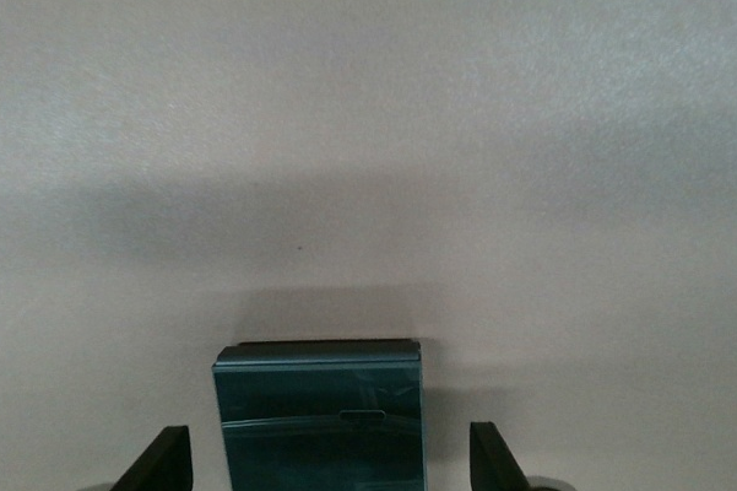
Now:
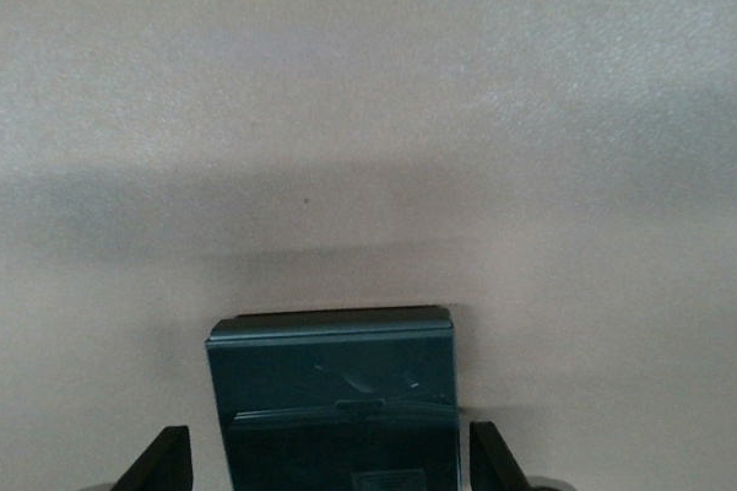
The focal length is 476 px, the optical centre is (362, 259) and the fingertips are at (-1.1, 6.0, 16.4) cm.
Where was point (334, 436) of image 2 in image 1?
[321, 446]
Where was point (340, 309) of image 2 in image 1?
[328, 339]
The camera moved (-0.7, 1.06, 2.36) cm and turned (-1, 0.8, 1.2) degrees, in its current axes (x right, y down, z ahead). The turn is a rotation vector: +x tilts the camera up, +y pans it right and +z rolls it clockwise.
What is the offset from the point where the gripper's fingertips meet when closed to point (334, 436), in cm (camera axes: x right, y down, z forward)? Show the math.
Same point in image 1: (321, 446)
Lens distortion: small
Corrected for the turn = (321, 446) rotated by (1, -0.8, -1.2) degrees = (318, 438)
Shift in x = 318 − 334 = -16 px
Pixels from centre = 318 − 362 = -44 px
Depth = (focal length × move right − pixels from centre × move ahead) / shift = (476 × (-0.7) − (-44) × 2.36) / (-16) = (-333.2 − (-103.84)) / (-16) = -229.36 / (-16) = 14.3 cm
Right of the camera = (x − centre x) × depth / focal length = (334 − 362) × 14.3 / 476 = -0.8 cm
Down from the camera = (y − centre y) × depth / focal length = (436 − 259) × 14.3 / 476 = 5.3 cm
From the fingertips = (right, down, depth) − fingertips = (-0.8, 5.3, 14.3) − (-1.1, 6.0, 16.4) = (0.3, -0.7, -2.1) cm
Between the fingers? yes
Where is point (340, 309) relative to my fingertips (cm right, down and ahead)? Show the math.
Same point in image 1: (328, 339)
Lens distortion: small
Corrected for the turn = (328, 339) rotated by (1, -0.8, -1.2) degrees = (323, 331)
Shift in y = 331 − 309 = 22 px
Pixels from centre = 331 − 259 = 72 px
Depth = (focal length × move down − pixels from centre × move ahead) / shift = (476 × 1.06 − 72 × 2.36) / 22 = (504.56 − 169.92) / 22 = 334.64 / 22 = 15.2 cm
Right of the camera = (x − centre x) × depth / focal length = (340 − 362) × 15.2 / 476 = -0.7 cm
Down from the camera = (y − centre y) × depth / focal length = (309 − 259) × 15.2 / 476 = 1.6 cm
From the fingertips = (right, down, depth) − fingertips = (-0.7, 1.6, 15.2) − (-1.1, 6.0, 16.4) = (0.4, -4.4, -1.2) cm
Between the fingers? no
